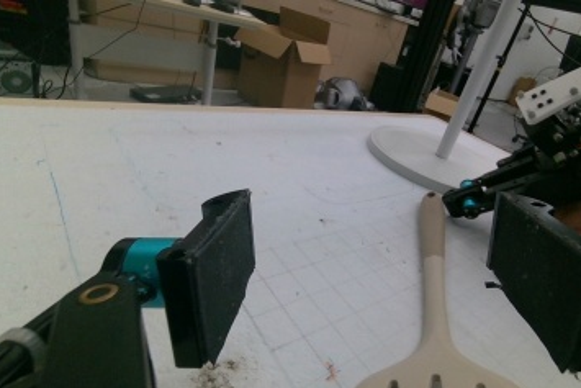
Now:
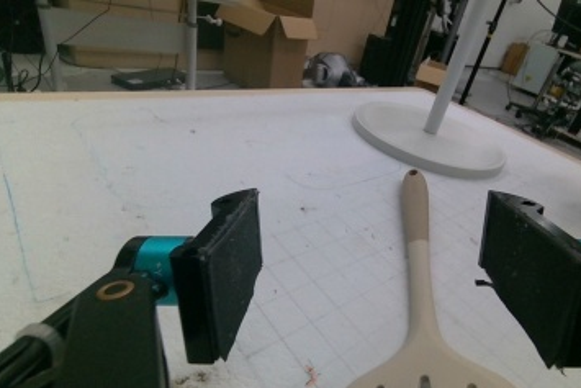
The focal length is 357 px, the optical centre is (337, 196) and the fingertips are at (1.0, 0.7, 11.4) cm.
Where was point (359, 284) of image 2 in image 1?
[375, 292]
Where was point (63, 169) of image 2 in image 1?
[101, 170]
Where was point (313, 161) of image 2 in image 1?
[330, 177]
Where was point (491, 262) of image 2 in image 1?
[500, 264]
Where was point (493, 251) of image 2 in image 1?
[502, 252]
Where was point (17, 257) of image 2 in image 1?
[64, 246]
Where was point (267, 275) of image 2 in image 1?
[289, 278]
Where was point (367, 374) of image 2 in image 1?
[382, 371]
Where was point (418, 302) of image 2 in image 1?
[431, 311]
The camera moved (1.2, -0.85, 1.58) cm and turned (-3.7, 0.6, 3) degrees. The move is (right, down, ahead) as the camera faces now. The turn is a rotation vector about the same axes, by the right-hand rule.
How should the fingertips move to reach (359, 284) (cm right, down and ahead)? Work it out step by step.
In image 1: (375, 292)
Lens distortion: small
Without the rotation = (375, 292) rotated by (3.7, -0.6, -3) degrees = (375, 266)
Shift in y = 266 - 284 = -18 px
Pixels from centre = 266 - 196 = 70 px
Depth = (focal length * move down - pixels from centre * move ahead) / shift = (357 * (-0.85) - 70 * 1.58) / (-18) = (-303.45 - 110.6) / (-18) = -414.05 / (-18) = 23.0 cm
Right of the camera = (x - centre x) * depth / focal length = (359 - 337) * 23.0 / 357 = 1.4 cm
Down from the camera = (y - centre y) * depth / focal length = (284 - 196) * 23.0 / 357 = 5.7 cm
From the fingertips = (right, down, depth) - fingertips = (1.4, 5.7, 23.0) - (1.0, 0.7, 11.4) = (0.4, 5.0, 11.6) cm
Between the fingers? no
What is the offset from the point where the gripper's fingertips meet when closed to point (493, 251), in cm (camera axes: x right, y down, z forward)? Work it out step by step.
In image 1: (502, 252)
Lens distortion: small
Without the rotation = (502, 252) rotated by (3.7, -0.6, -3) degrees = (498, 220)
Shift in y = 220 - 251 = -31 px
Pixels from centre = 220 - 196 = 24 px
Depth = (focal length * move down - pixels from centre * move ahead) / shift = (357 * (-0.85) - 24 * 1.58) / (-31) = (-303.45 - 37.92) / (-31) = -341.37 / (-31) = 11.0 cm
Right of the camera = (x - centre x) * depth / focal length = (493 - 337) * 11.0 / 357 = 4.8 cm
Down from the camera = (y - centre y) * depth / focal length = (251 - 196) * 11.0 / 357 = 1.7 cm
From the fingertips = (right, down, depth) - fingertips = (4.8, 1.7, 11.0) - (1.0, 0.7, 11.4) = (3.8, 1.0, -0.4) cm
Between the fingers? maybe
